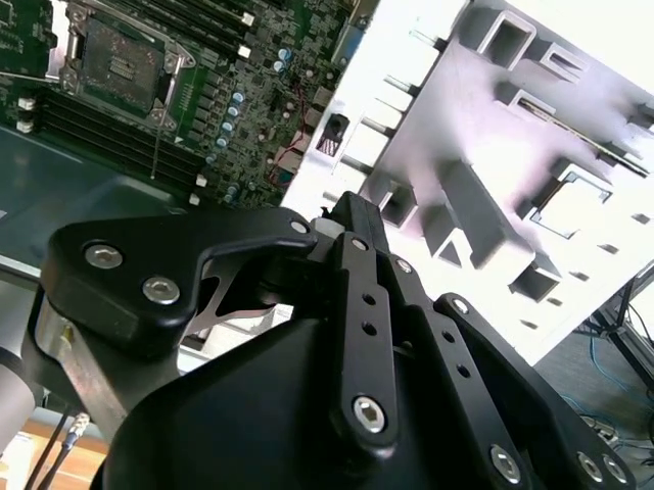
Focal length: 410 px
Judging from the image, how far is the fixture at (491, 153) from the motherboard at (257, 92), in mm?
208 mm.
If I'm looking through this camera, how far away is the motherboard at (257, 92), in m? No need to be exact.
0.32 m.
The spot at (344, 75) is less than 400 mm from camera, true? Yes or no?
Yes.
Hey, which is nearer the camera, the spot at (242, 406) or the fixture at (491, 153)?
The spot at (242, 406).
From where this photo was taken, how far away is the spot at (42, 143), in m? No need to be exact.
0.35 m.
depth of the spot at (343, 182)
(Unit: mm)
384 mm.
